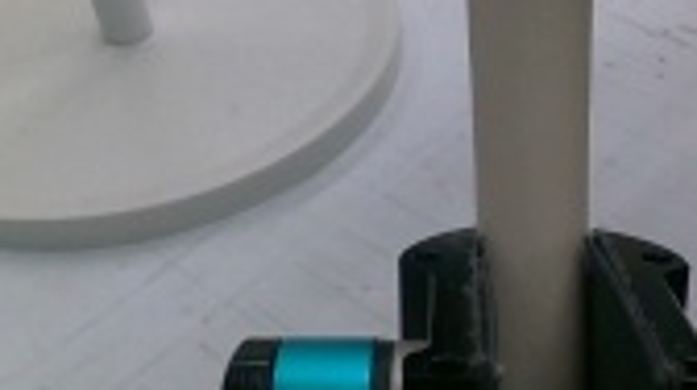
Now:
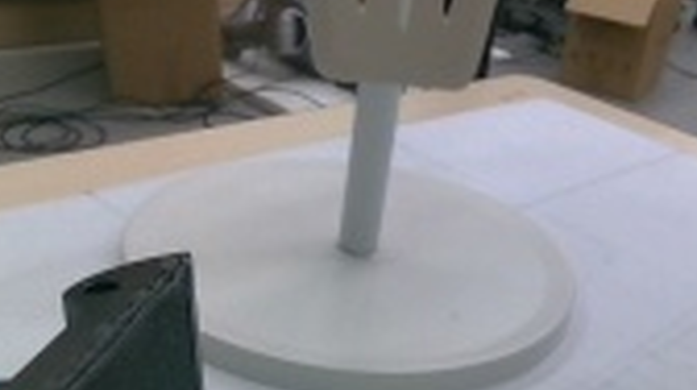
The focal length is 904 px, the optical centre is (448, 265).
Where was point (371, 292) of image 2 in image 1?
[135, 97]
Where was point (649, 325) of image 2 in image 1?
hidden
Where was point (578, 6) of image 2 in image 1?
out of view
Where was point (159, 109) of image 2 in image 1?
out of view
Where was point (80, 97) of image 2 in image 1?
out of view
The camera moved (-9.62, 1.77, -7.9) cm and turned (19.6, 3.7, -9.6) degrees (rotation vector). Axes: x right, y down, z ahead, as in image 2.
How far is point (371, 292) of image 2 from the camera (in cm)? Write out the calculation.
Same point in image 1: (135, 97)
Lens distortion: small
Without the rotation = (135, 97) rotated by (-19.6, -3.7, 9.6) degrees = (80, 352)
Disparity in x = 80 − 371 = -291 px
Pixels from centre = 80 − 448 = -368 px
Depth = (focal length × move right − pixels from centre × move ahead) / disparity = (904 × (-9.62) − (-368) × (-7.9)) / (-291) = (-8696.48 − 2907.2) / (-291) = -11603.68 / (-291) = 39.9 cm
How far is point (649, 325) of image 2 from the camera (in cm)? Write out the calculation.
Same point in image 1: hidden, so can't triangulate
Estimated depth ≈ 42.7 cm
